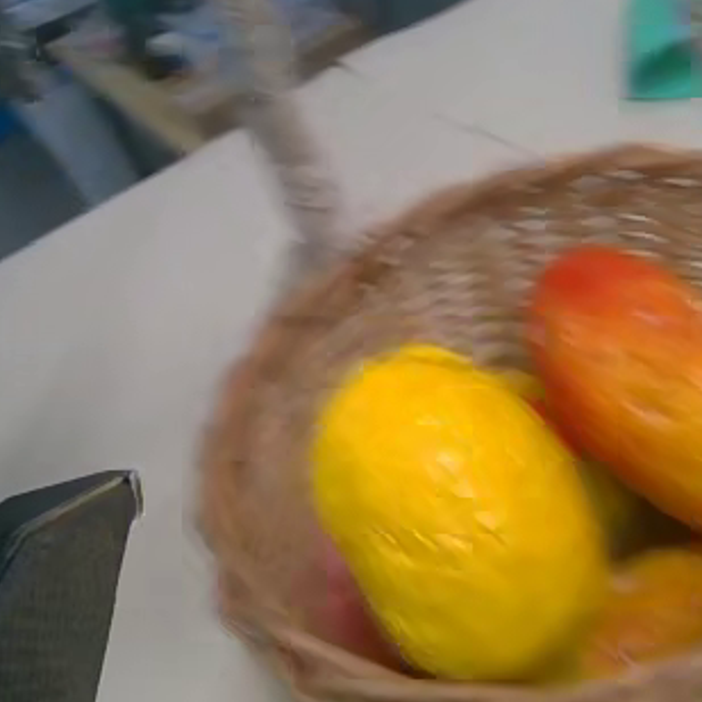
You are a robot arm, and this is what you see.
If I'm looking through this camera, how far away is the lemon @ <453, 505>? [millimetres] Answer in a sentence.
The lemon @ <453, 505> has a depth from the camera of 190 millimetres.
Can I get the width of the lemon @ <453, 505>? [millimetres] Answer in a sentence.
Measured across, the lemon @ <453, 505> comes to 58 millimetres.
